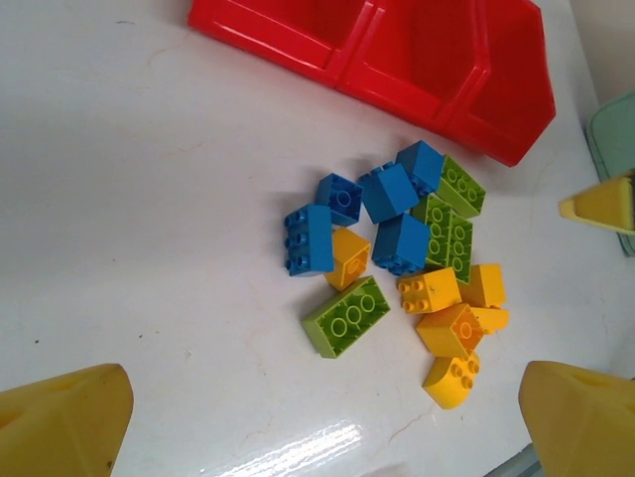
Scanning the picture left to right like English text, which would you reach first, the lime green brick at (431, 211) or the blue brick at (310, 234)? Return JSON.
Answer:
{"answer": "the blue brick"}
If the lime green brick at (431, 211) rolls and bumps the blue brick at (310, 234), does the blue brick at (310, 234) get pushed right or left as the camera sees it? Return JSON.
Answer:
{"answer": "left"}
